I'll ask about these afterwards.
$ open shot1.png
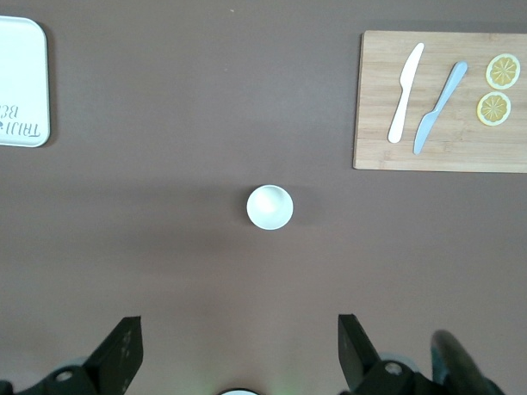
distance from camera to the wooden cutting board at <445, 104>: 60 cm
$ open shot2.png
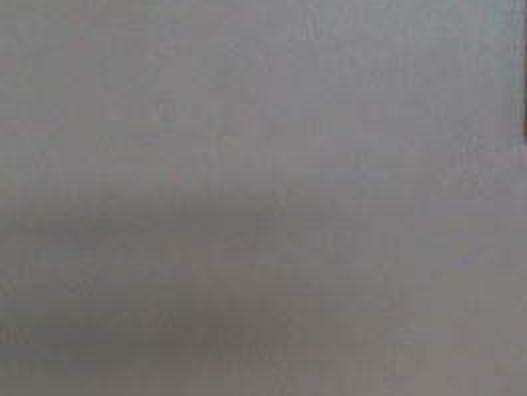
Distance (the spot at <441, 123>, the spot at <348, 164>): 8 cm
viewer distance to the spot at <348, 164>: 62 cm
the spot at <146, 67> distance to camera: 62 cm
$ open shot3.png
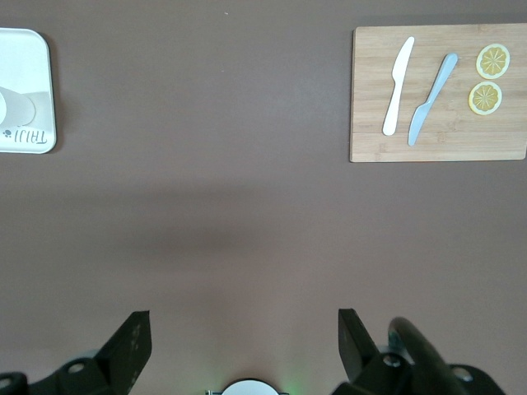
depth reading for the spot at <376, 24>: 57 cm
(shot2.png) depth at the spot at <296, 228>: 63 cm
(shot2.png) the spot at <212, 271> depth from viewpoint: 64 cm
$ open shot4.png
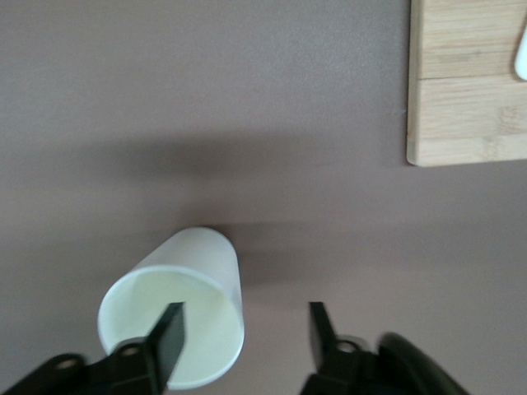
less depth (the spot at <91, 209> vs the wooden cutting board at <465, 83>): the wooden cutting board at <465, 83>
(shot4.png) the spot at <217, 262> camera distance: 18 cm
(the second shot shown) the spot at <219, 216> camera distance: 63 cm
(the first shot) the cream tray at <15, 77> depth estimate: 59 cm
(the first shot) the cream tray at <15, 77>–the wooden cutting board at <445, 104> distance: 77 cm
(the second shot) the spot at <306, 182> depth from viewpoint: 62 cm
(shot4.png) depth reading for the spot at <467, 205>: 23 cm
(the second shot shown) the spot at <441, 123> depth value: 60 cm
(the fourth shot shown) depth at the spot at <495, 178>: 23 cm
